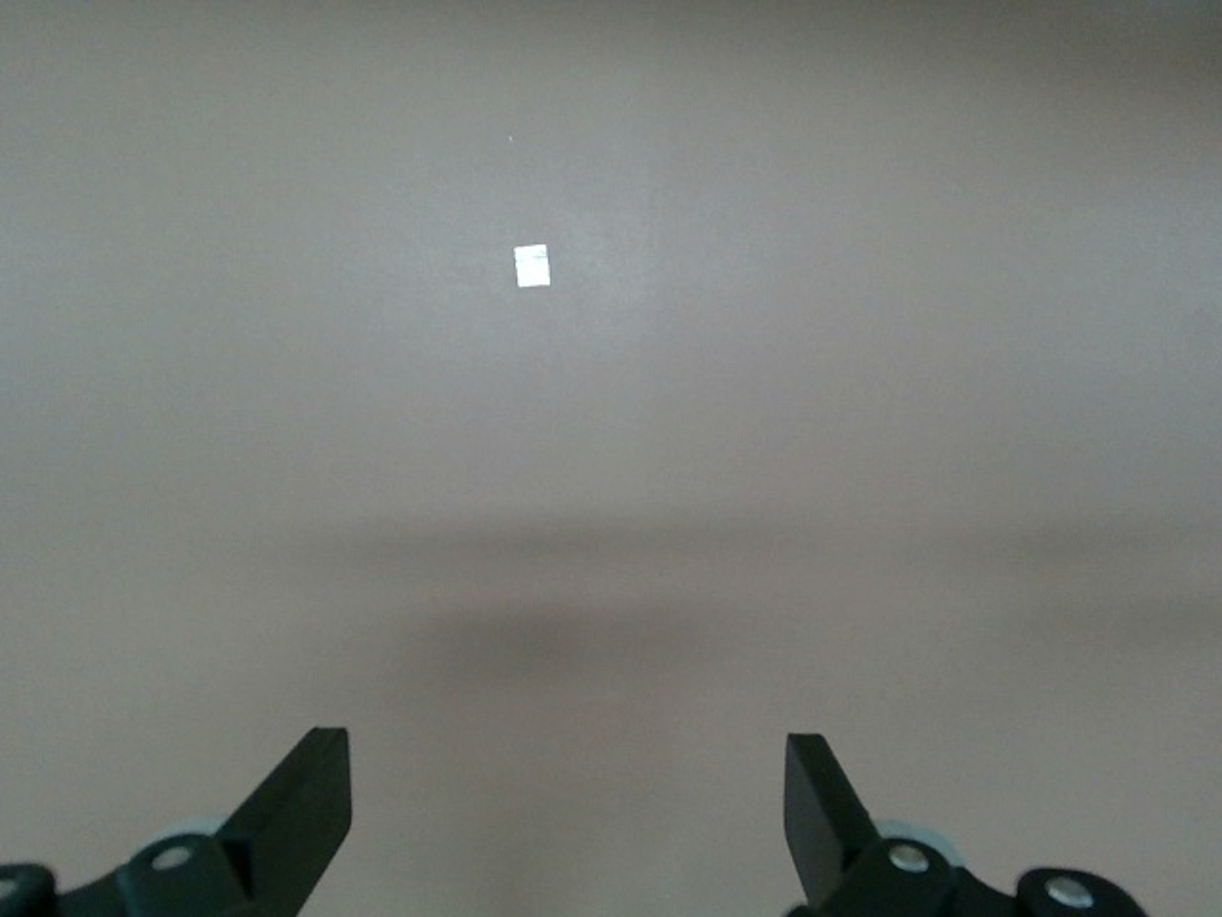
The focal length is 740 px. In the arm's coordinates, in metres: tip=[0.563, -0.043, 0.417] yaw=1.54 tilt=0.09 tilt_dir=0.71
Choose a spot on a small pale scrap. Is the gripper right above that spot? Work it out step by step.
Small pale scrap: at (527, 256)
Spot straight below the gripper: (570, 465)
Offset right in the picture: about -0.027 m
Offset up in the picture: about 0.158 m
Picture right, in the arm's axes = (cos(yaw), sin(yaw)) = (cos(1.54), sin(1.54)) = (0.031, 1.000)
Picture up, in the arm's axes = (-sin(yaw), cos(yaw)) = (-1.000, 0.031)
Move = offset right * picture right + offset up * picture up = -0.027 * (0.031, 1.000) + 0.158 * (-1.000, 0.031) = (-0.159, -0.022) m
Goal = tip + move = (0.563, -0.043) + (-0.159, -0.022) = (0.404, -0.065) m
Length of the move = sqrt((-0.159)^2 + (-0.022)^2) = 0.161 m
Lined up (within 0.02 m)? 0.161 >= 0.02, so no
